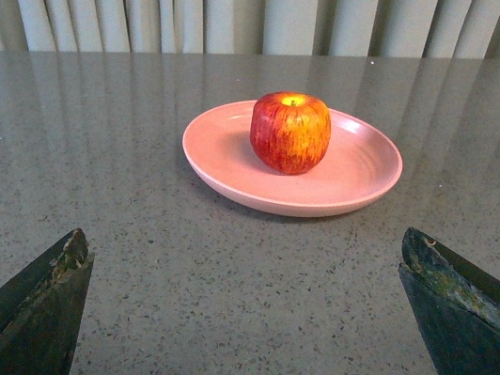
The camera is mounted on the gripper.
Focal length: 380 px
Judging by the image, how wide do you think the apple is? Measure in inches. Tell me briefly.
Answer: Best guess: 2.5 inches.
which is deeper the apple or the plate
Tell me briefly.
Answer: That's the plate.
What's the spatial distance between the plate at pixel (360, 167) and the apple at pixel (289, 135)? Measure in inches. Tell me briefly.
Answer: Roughly 3.7 inches in a straight line.
